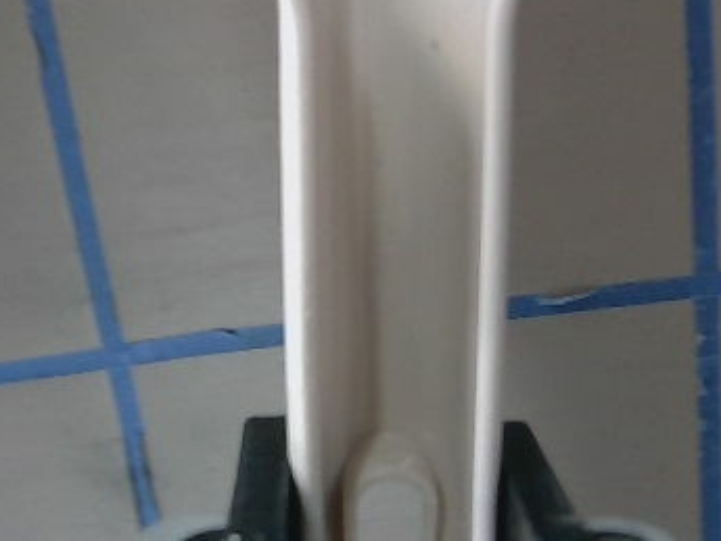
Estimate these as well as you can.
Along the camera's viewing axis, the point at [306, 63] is 132 millimetres out.
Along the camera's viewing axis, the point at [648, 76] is 356 millimetres out.
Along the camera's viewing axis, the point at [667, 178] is 365 millimetres out.
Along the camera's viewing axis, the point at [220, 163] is 368 millimetres out.
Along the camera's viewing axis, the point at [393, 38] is 142 millimetres out.
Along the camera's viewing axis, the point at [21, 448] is 398 millimetres out.
